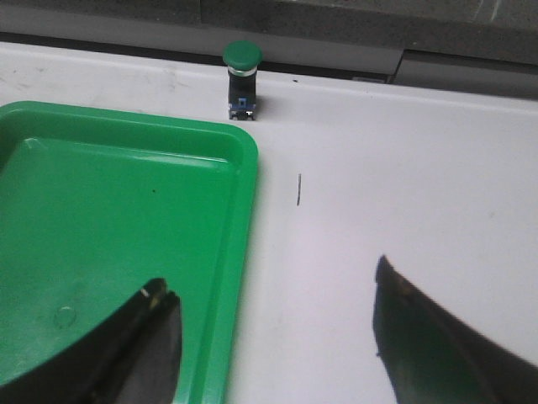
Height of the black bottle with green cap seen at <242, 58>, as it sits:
7.5 cm
